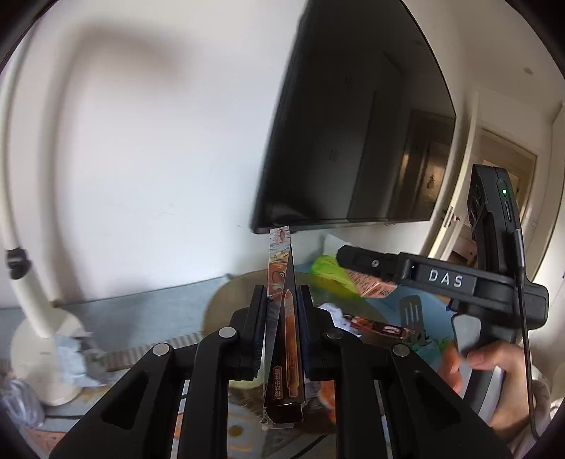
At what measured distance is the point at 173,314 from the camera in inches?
11.21

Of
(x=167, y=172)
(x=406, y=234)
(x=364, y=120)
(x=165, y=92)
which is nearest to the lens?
(x=165, y=92)

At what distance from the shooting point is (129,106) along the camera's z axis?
0.547 feet

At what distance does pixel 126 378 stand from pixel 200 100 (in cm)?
27.8

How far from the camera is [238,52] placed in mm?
203

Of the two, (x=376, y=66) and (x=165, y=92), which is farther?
(x=376, y=66)

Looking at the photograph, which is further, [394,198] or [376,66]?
[394,198]

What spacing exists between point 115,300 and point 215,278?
183 mm

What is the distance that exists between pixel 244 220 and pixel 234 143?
125 mm

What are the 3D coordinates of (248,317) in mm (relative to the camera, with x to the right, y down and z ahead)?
(-14, 36, 90)

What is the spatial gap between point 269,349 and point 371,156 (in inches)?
14.47

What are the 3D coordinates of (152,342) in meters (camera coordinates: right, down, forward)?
(-0.172, 0.143, 0.229)

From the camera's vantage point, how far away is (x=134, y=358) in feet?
0.643

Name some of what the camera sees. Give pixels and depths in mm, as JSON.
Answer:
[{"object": "slim dark card box", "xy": [284, 353], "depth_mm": 83}]

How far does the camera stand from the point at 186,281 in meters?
0.331

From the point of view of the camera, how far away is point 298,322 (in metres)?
0.093

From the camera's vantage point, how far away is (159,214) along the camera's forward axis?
0.257 m

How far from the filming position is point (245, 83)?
237 mm
